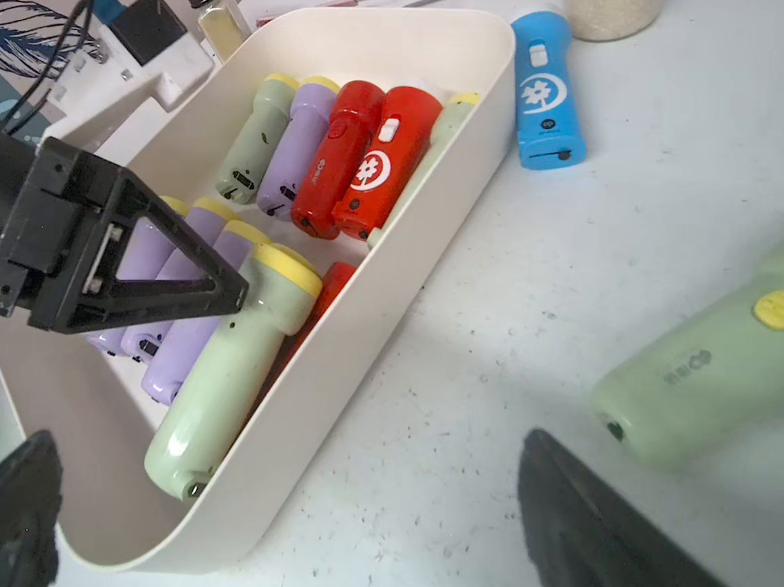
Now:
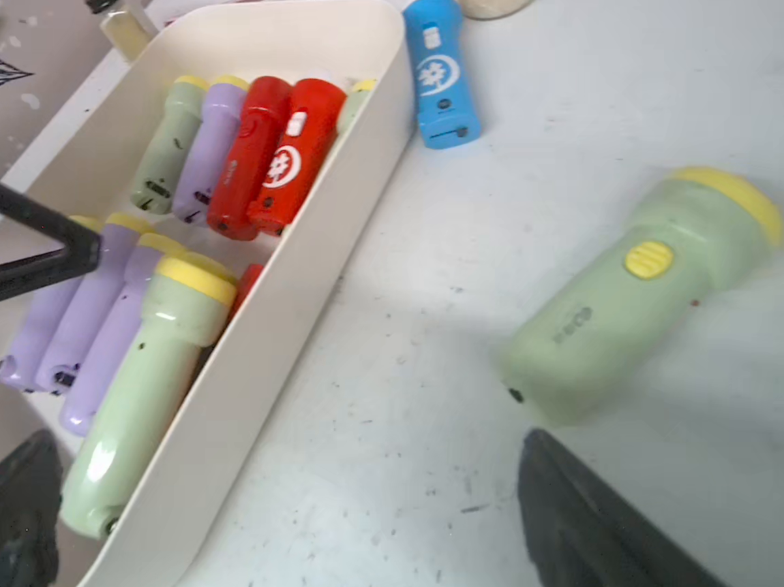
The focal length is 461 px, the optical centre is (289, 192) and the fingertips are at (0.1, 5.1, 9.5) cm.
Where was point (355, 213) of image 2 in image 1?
[445, 225]
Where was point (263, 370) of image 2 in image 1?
[344, 367]
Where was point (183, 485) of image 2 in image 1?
[263, 464]
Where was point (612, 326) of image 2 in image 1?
[734, 374]
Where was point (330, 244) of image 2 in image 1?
[419, 254]
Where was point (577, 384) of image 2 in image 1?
[689, 429]
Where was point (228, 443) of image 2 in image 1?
[303, 432]
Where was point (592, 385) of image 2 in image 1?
[706, 433]
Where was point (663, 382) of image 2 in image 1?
out of view
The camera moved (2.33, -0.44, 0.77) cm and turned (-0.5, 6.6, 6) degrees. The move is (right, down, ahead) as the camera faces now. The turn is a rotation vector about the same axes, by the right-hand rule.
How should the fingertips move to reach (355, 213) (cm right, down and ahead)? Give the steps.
Same point in image 1: (445, 225)
Lens distortion: small
Corrected for the turn = (445, 225) rotated by (0.5, -6.6, -6) degrees = (390, 207)
Parallax in x = 390 − 355 = 35 px
Pixels from centre = 390 − 289 = 101 px
Depth = (focal length × move right − pixels from centre × move ahead) ÷ parallax = (461 × 2.33 − 101 × 0.77) ÷ 35 = (1074.13 − 77.77) ÷ 35 = 996.36 ÷ 35 = 28.5 cm
Right of the camera = (x − centre x) × depth ÷ focal length = (355 − 289) × 28.5 ÷ 461 = 4.1 cm
Down from the camera = (y − centre y) × depth ÷ focal length = (213 − 192) × 28.5 ÷ 461 = 1.3 cm
Offset = (right, down, depth) − fingertips = (4.1, 1.3, 28.5) − (0.1, 5.1, 9.5) = (4.0, -3.8, 19.0) cm
Between the fingers? no
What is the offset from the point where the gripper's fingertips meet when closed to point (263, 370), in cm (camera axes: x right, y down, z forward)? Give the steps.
Same point in image 1: (344, 367)
Lens distortion: small
Corrected for the turn = (344, 367) rotated by (0.5, -6.6, -6) degrees = (308, 357)
Parallax in x = 308 − 263 = 45 px
Pixels from centre = 308 − 289 = 19 px
Depth = (focal length × move right − pixels from centre × move ahead) ÷ parallax = (461 × 2.33 − 19 × 0.77) ÷ 45 = (1074.13 − 14.63) ÷ 45 = 1059.5 ÷ 45 = 23.5 cm
Right of the camera ≈ -1.3 cm
Down from the camera ≈ 8.5 cm
Offset = (right, down, depth) − fingertips = (-1.3, 8.5, 23.5) − (0.1, 5.1, 9.5) = (-1.4, 3.4, 14.0) cm
Between the fingers? no
